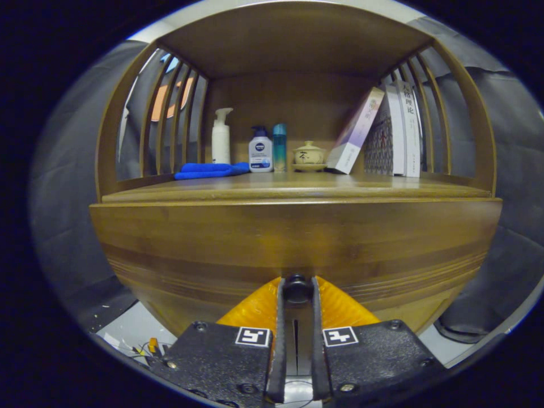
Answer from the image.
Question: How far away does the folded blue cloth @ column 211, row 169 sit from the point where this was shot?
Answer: 355 millimetres.

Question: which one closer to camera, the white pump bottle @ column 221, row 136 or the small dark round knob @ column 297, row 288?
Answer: The small dark round knob.

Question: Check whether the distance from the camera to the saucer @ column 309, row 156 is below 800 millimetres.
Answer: Yes.

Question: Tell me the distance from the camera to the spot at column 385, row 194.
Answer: 122 millimetres.

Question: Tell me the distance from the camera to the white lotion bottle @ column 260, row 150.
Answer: 444 millimetres.

